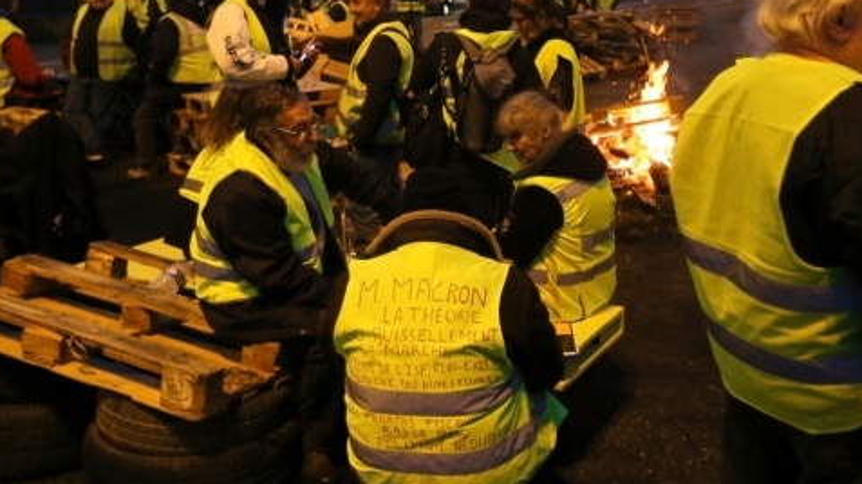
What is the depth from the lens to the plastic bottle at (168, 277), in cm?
442.2
